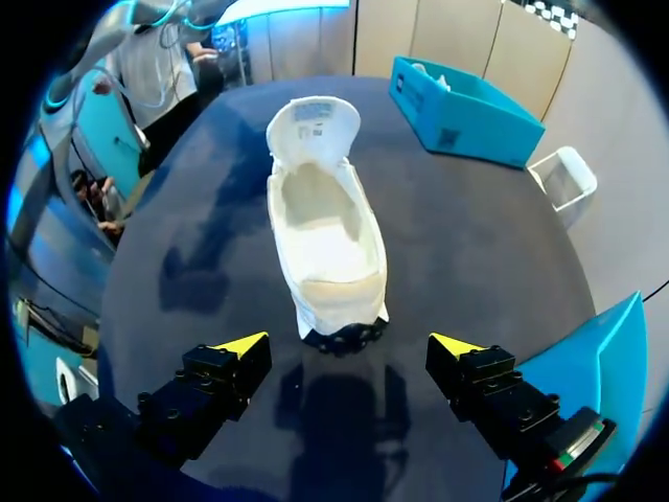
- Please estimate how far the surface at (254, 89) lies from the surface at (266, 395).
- Just about 92.4 cm.
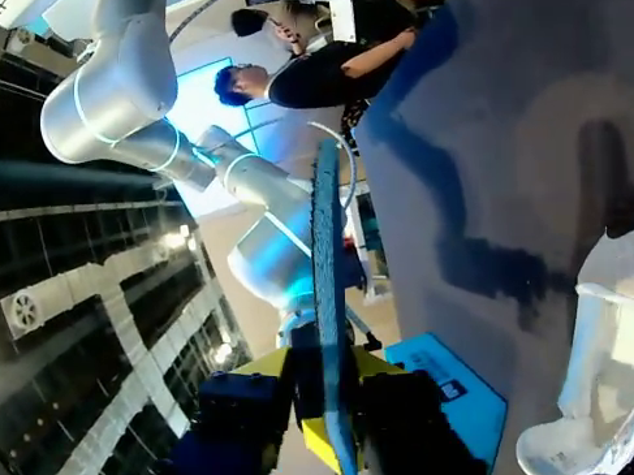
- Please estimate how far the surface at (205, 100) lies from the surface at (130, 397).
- Just about 469.5 cm.
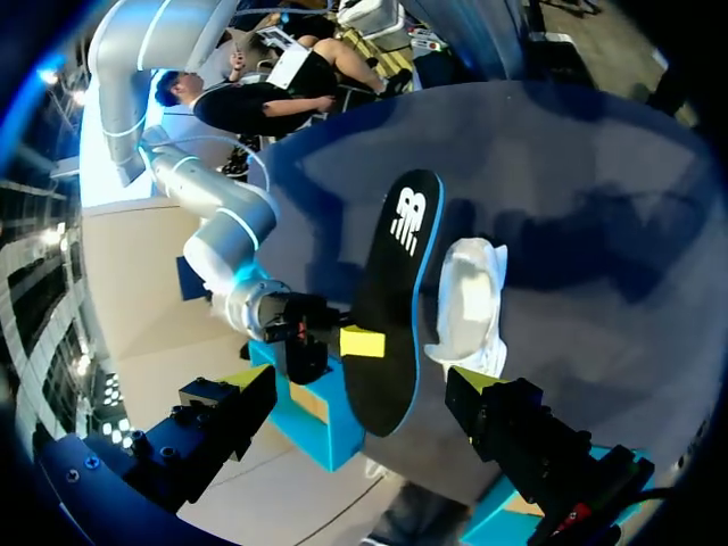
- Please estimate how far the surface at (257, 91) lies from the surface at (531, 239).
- Just about 132.9 cm.
